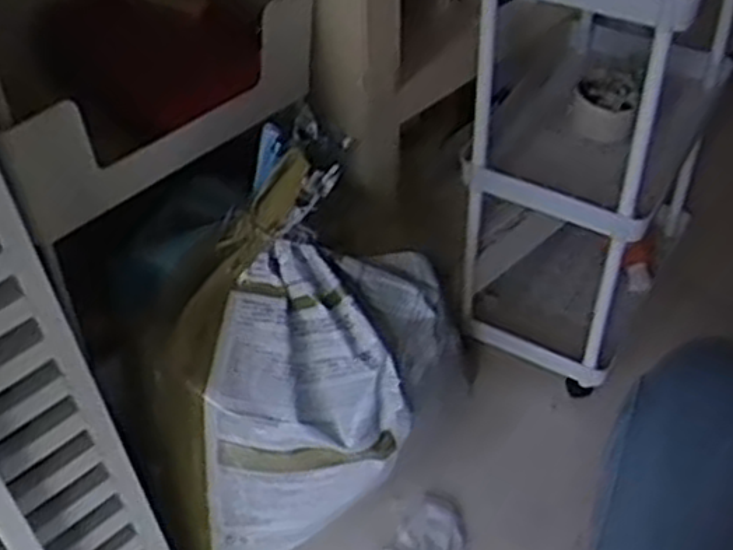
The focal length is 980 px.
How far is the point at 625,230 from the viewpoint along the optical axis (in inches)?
39.21

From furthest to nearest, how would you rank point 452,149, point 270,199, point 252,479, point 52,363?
point 452,149
point 252,479
point 270,199
point 52,363

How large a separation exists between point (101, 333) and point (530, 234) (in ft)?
1.737

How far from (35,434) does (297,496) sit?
0.965 ft

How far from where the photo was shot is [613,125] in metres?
1.096

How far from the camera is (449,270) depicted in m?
1.223

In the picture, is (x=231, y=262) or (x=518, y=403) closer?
(x=231, y=262)

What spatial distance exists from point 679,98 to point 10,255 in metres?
0.794

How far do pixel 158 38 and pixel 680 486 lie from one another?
746 millimetres

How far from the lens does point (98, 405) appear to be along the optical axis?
0.799m

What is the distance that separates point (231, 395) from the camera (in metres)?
0.910

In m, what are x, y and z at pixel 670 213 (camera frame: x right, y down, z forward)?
(0.414, -0.084, 1.347)

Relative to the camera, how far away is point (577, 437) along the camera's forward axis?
4.057 feet

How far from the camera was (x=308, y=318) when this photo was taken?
0.918 meters

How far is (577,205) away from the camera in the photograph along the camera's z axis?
100.5 cm

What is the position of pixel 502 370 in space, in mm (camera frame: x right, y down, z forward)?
(171, 120, 1235)

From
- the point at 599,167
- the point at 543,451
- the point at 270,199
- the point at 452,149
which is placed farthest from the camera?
the point at 452,149

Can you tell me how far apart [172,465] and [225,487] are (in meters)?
0.072

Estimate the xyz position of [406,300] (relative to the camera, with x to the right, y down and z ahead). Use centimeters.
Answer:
(3.9, 2.5, 95.4)

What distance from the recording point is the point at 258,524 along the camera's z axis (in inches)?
39.05

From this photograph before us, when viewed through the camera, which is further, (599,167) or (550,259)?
(550,259)

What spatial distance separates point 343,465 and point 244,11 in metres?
0.529

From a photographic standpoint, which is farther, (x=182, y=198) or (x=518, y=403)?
(x=518, y=403)
